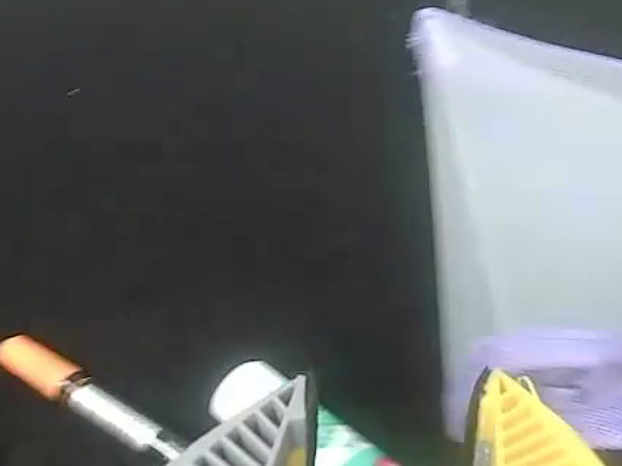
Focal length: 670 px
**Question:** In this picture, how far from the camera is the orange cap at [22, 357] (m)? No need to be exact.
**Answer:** Approximately 0.22 m.

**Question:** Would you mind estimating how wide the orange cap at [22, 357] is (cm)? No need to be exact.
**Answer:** Approximately 1 cm.

